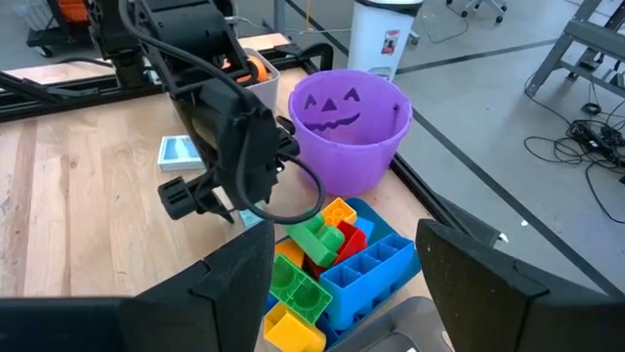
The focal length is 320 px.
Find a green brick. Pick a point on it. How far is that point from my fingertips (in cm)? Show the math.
Where the fingertips would meet: pixel (344, 232), depth ≈ 10.9 cm
Green brick: pixel (298, 291), depth ≈ 28.9 cm
Ahead = object depth − fingertip depth = 28.9 − 10.9 = 18.0 cm
Right of the fingertips ≈ -2.5 cm
Down from the fingertips ≈ 8.5 cm
Distance = √(ahead² + right² + down²) = √(18.0² + (-2.5)² + 8.5²) = 20.1 cm
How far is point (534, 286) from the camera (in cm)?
6.0
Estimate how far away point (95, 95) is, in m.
0.600
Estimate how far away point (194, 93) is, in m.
0.280
